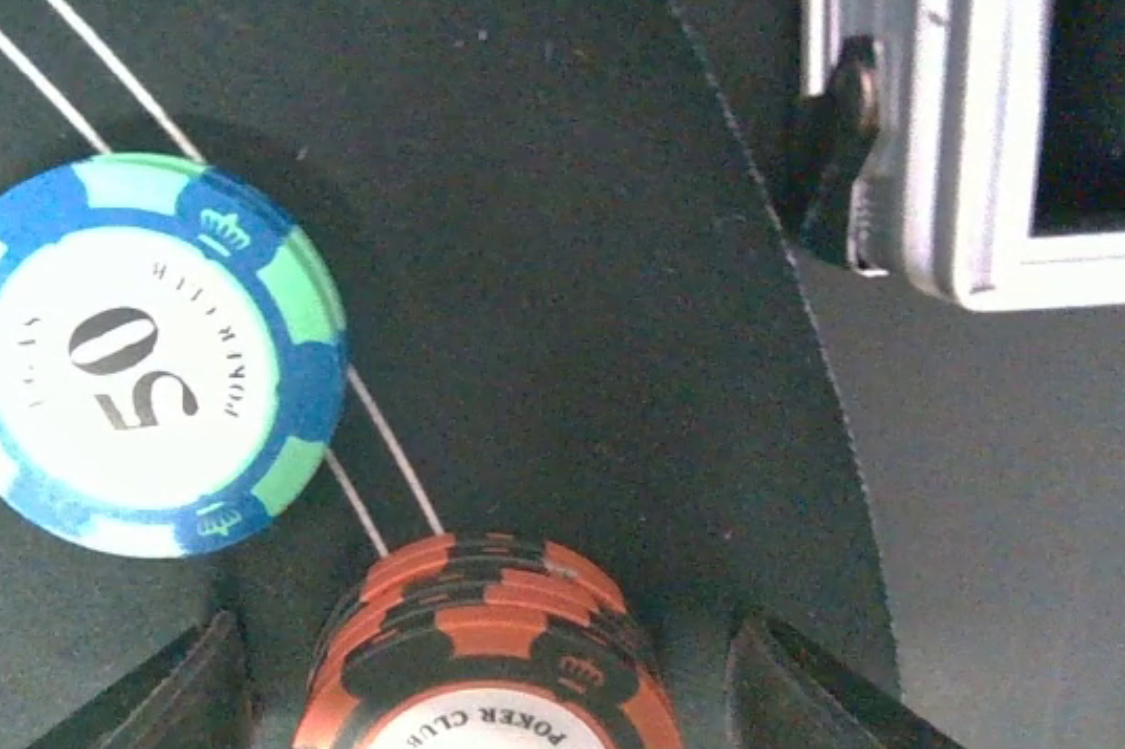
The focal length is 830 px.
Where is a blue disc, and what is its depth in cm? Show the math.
Location: (139, 322)
Edge pixels: (136, 154), (136, 554)
Apparent size = 554 − 154 = 400 px
Actual size ≈ 4.0 cm
Distance = focal length × actual size / apparent size = 830 × 4.0 / 400 = 8.3 cm
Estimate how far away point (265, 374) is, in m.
0.079
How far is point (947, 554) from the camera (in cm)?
9.5
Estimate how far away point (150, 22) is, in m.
0.076
